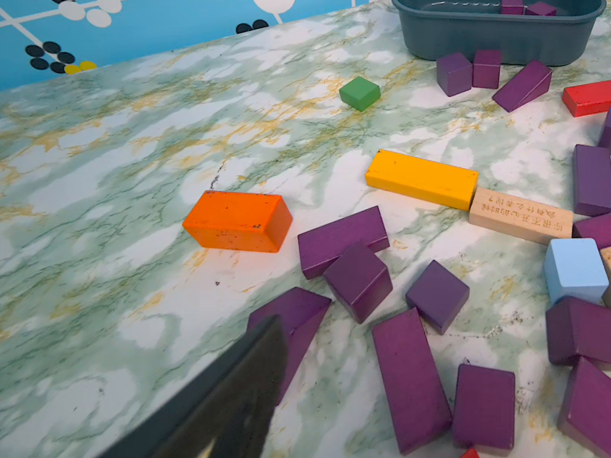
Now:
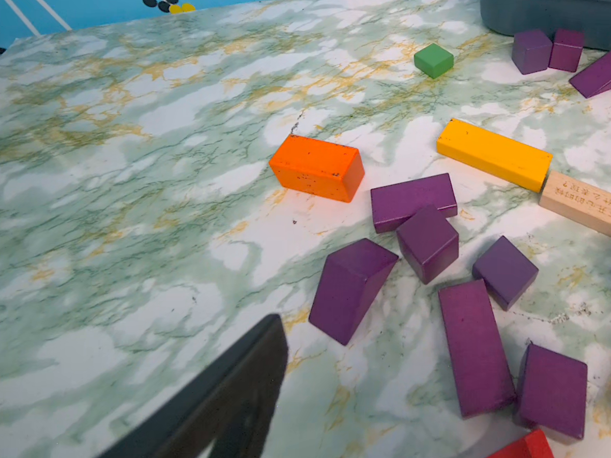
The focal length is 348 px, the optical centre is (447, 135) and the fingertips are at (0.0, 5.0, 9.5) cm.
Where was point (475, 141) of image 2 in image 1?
[403, 169]
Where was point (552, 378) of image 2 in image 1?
[481, 393]
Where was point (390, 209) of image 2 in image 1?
[318, 252]
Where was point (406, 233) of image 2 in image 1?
[332, 275]
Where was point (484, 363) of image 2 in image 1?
[420, 392]
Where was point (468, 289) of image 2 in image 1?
[401, 320]
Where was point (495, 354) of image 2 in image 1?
[431, 381]
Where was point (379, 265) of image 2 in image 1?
[309, 313]
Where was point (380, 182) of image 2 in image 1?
[308, 225]
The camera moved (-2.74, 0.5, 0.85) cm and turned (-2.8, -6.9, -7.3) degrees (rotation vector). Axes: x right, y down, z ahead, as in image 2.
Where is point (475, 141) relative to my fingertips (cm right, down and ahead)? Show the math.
Same point in image 1: (403, 169)
Lens distortion: small
Corrected for the turn = (403, 169) rotated by (2.8, 6.9, 7.3) degrees = (442, 149)
Parallax in x = 442 − 475 = -33 px
Pixels from centre = 442 − 447 = -5 px
Depth = (focal length × move right − pixels from centre × move ahead) ÷ parallax = (348 × (-2.74) − (-5) × 0.85) ÷ (-33) = (-953.52 − (-4.25)) ÷ (-33) = -949.27 ÷ (-33) = 28.8 cm
Right of the camera = (x − centre x) × depth ÷ focal length = (475 − 447) × 28.8 ÷ 348 = 2.3 cm
Down from the camera = (y − centre y) × depth ÷ focal length = (141 − 135) × 28.8 ÷ 348 = 0.5 cm
Offset = (right, down, depth) − fingertips = (2.3, 0.5, 28.8) − (0.0, 5.0, 9.5) = (2.3, -4.5, 19.3) cm
Would the fingertips close on that exact spot? no
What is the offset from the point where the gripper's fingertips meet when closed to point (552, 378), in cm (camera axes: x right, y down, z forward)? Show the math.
Same point in image 1: (481, 393)
Lens distortion: small
Corrected for the turn = (481, 393) rotated by (2.8, 6.9, 7.3) degrees = (490, 375)
Parallax in x = 490 − 552 = -62 px
Pixels from centre = 490 − 447 = 43 px
Depth = (focal length × move right − pixels from centre × move ahead) ÷ parallax = (348 × (-2.74) − 43 × 0.85) ÷ (-62) = (-953.52 − 36.55) ÷ (-62) = -990.07 ÷ (-62) = 16.0 cm
Right of the camera ≈ 4.8 cm
Down from the camera ≈ 10.5 cm
Offset = (right, down, depth) − fingertips = (4.8, 10.5, 16.0) − (0.0, 5.0, 9.5) = (4.8, 5.5, 6.5) cm
Would the fingertips close on that exact spot? no
